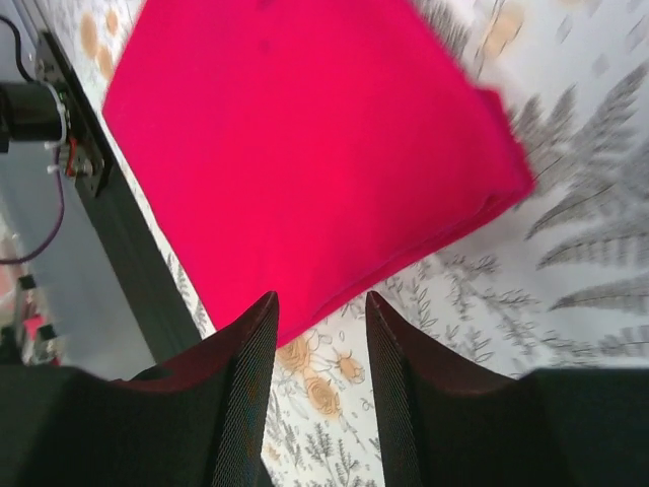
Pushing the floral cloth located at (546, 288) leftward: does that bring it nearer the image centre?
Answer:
Yes
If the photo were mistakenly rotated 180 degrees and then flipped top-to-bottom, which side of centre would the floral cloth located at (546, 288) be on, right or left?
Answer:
Left
